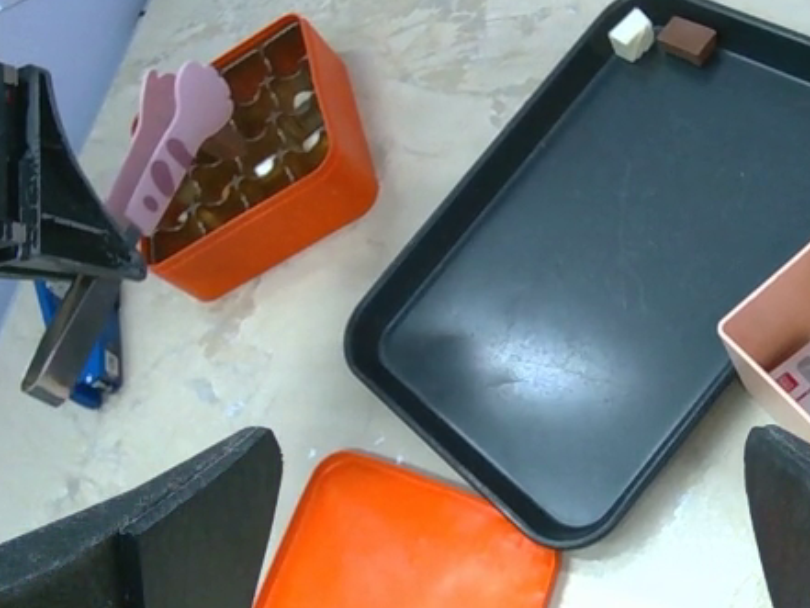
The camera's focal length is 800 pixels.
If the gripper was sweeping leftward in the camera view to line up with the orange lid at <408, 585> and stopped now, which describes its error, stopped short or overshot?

stopped short

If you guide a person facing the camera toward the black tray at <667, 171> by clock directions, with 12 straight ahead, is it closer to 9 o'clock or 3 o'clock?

9 o'clock

